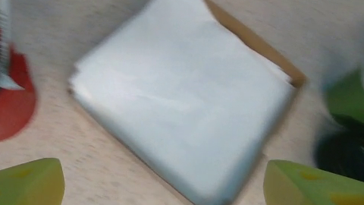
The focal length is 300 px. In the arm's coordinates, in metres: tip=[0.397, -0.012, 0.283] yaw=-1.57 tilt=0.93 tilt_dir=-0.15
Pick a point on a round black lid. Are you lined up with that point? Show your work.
Round black lid: at (360, 151)
Spot straight below the gripper: (117, 196)
Offset right in the image ≈ 0.291 m
Offset up in the image ≈ 0.053 m
Image right, in the arm's axes = (cos(yaw), sin(yaw)) = (cos(-1.57), sin(-1.57)) = (0.001, -1.000)
Image up, in the arm's axes = (-sin(yaw), cos(yaw)) = (1.000, 0.001)
Move = offset right × image right + offset up × image up = 0.291 × (0.001, -1.000) + 0.053 × (1.000, 0.001) = (0.053, -0.291) m
Target = tip + move = (0.397, -0.012) + (0.053, -0.291) = (0.450, -0.303) m
Distance to move = √(0.053² + (-0.291)²) = 0.296 m
Lined up (within 0.02 m)? 0.296 ≥ 0.02, so no
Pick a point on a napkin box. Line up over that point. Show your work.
Napkin box: at (182, 92)
Spot straight below the gripper: (117, 196)
Offset right in the image ≈ 0.071 m
Offset up in the image ≈ 0.119 m
Image right, in the arm's axes = (cos(yaw), sin(yaw)) = (cos(-1.57), sin(-1.57)) = (0.001, -1.000)
Image up, in the arm's axes = (-sin(yaw), cos(yaw)) = (1.000, 0.001)
Move = offset right × image right + offset up × image up = 0.071 × (0.001, -1.000) + 0.119 × (1.000, 0.001) = (0.119, -0.071) m
Target = tip + move = (0.397, -0.012) + (0.119, -0.071) = (0.516, -0.083) m
Distance to move = √(0.119² + (-0.071)²) = 0.139 m
Lined up to begin with (within 0.02 m)? 0.139 ≥ 0.02, so no
